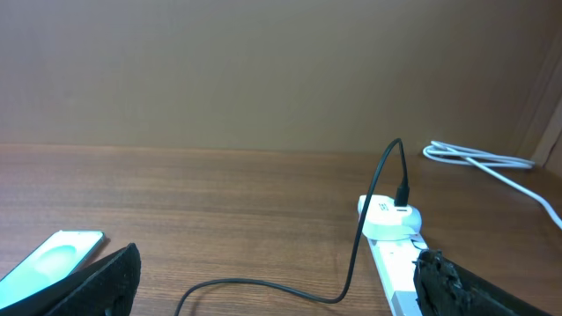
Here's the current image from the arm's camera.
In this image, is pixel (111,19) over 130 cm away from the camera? No
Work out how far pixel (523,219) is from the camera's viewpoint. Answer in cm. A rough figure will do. 43 cm
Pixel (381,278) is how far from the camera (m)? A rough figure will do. 0.32 m
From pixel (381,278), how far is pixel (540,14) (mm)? 570 mm
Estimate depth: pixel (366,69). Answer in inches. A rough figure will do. 22 in
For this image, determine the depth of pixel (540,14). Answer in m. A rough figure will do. 0.52 m
